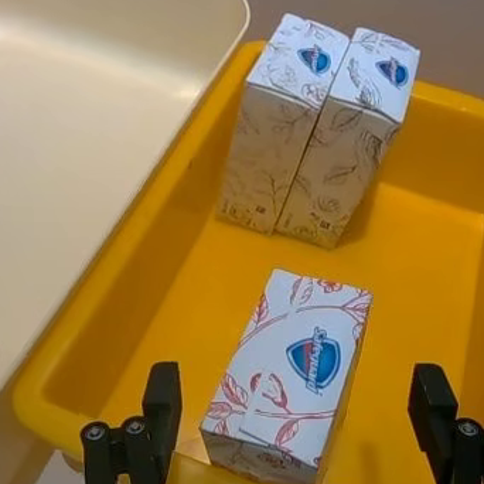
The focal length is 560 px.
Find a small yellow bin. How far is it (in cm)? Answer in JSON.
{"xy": [447, 241], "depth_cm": 33.3}
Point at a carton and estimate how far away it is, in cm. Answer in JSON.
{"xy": [363, 113], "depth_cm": 24.1}
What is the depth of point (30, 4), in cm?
39.3
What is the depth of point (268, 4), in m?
0.343
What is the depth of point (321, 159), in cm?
26.7
